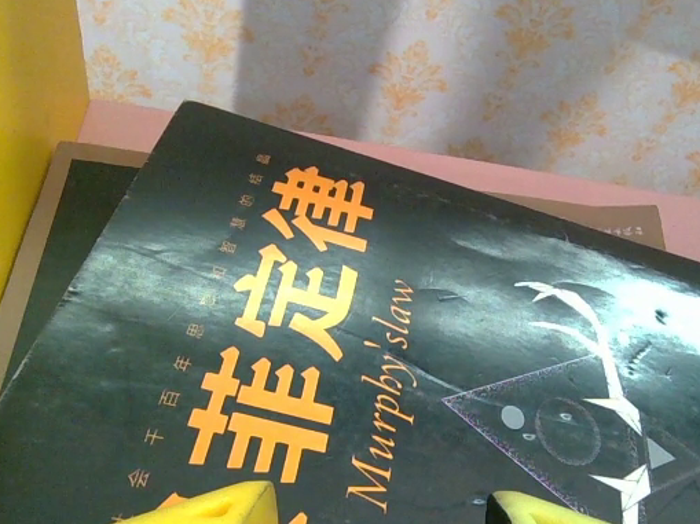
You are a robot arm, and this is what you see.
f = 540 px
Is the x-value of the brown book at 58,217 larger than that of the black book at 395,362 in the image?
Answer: no
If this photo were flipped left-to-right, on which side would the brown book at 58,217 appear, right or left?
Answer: right
